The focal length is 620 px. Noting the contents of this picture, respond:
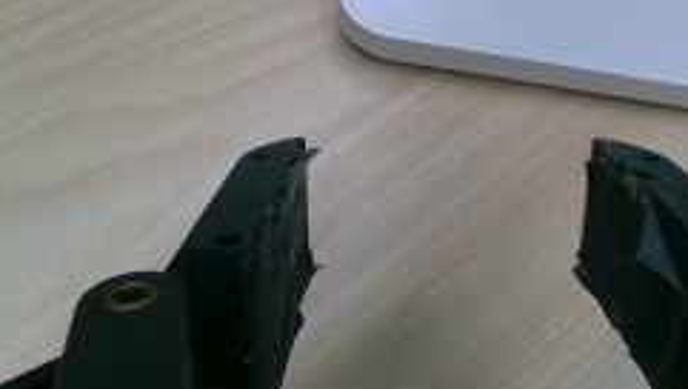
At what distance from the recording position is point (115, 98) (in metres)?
0.156

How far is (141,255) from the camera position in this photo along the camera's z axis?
0.135 metres

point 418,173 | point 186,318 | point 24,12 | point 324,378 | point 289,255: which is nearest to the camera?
point 186,318

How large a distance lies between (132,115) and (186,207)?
0.030m

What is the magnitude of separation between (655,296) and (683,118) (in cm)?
10.6

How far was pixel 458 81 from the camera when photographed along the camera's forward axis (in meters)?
0.165

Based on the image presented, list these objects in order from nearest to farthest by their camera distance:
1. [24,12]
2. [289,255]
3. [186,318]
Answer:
[186,318] → [289,255] → [24,12]

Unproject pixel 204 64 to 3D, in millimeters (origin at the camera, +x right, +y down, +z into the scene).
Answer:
(-36, -34, 163)

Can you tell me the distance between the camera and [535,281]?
0.136m

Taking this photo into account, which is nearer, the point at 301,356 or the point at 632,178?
the point at 632,178

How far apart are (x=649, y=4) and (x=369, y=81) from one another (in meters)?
0.084

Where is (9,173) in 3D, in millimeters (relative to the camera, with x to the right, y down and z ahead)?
(-74, -5, 143)

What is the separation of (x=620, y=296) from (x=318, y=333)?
0.202 feet

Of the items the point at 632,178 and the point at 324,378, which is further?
the point at 324,378

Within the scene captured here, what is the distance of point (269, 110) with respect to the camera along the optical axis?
157 mm

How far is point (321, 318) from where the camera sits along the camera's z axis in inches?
5.09

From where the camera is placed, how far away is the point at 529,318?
0.131 m

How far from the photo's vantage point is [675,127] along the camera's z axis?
0.161 m

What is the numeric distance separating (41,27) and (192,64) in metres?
0.041

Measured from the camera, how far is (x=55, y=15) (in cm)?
16.9

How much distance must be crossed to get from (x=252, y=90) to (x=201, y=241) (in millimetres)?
94

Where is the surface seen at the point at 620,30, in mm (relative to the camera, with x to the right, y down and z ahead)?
(76, -45, 162)

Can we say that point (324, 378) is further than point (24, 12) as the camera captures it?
No
